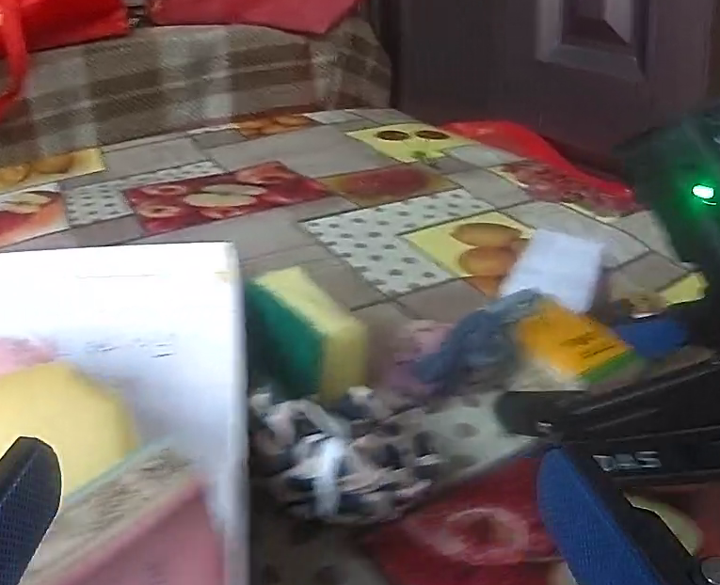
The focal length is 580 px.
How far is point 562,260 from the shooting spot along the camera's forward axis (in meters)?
0.343

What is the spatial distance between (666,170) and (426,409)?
151 mm

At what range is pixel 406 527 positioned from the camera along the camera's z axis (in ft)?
0.637

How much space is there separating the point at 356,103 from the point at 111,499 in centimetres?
78.6

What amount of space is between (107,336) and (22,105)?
53.5cm

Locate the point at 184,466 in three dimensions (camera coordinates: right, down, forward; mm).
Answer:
(-45, 46, 141)

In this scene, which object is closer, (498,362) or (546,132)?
(498,362)

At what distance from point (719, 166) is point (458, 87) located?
2.820 feet

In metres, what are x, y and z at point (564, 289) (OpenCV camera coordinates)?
(0.116, -0.002, 0.314)

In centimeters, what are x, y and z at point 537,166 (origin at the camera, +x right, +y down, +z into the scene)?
(18.1, -12.5, 55.7)

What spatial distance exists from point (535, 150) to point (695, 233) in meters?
0.763

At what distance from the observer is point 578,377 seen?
233 mm

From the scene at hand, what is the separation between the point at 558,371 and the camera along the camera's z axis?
24.0cm

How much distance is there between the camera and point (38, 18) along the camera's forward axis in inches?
22.88

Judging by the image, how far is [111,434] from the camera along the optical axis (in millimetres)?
173

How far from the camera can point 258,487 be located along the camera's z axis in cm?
20.7

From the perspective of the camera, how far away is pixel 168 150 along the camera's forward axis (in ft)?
1.973

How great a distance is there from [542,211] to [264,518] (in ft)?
1.157

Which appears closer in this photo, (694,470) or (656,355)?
(694,470)

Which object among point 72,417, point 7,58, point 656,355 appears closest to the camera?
point 72,417

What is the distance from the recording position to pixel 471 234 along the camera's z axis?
1.371 ft

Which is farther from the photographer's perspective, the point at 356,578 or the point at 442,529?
the point at 442,529

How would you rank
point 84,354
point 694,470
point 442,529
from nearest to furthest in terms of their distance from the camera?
point 694,470, point 442,529, point 84,354
